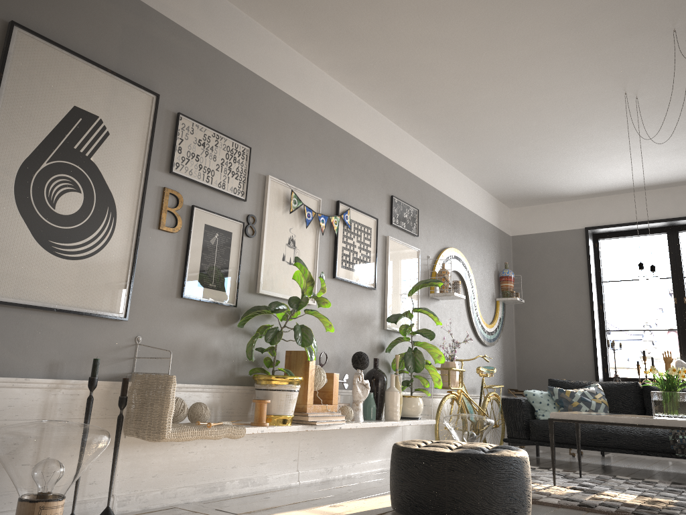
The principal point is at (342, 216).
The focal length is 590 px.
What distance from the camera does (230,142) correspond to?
3.69 meters

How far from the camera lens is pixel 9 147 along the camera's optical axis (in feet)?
8.43

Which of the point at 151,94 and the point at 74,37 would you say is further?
the point at 151,94

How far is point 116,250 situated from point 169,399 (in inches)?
30.5

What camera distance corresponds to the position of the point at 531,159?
6230mm

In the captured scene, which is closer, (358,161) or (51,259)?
(51,259)

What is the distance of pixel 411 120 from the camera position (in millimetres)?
5454

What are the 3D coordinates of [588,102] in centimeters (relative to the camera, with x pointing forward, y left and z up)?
(497, -206, 96)

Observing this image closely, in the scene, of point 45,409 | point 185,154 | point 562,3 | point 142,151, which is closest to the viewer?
point 45,409

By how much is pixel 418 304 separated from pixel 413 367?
86cm

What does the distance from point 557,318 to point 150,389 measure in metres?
5.67

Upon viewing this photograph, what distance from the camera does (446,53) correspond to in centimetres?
436

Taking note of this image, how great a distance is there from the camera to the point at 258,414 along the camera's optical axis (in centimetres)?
329

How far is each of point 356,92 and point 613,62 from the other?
1982 mm

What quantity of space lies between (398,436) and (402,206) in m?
1.99

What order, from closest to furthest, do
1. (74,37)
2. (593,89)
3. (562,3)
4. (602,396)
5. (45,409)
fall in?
(45,409), (74,37), (562,3), (593,89), (602,396)

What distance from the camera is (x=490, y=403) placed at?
6.58 metres

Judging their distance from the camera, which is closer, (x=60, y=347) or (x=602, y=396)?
(x=60, y=347)

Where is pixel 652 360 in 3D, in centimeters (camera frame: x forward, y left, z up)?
(664, -347, -161)

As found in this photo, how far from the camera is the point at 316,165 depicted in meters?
4.45

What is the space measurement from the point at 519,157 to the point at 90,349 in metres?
4.73

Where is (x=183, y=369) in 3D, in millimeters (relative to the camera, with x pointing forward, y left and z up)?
(3214, 863, -824)

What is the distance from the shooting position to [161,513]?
284 centimetres
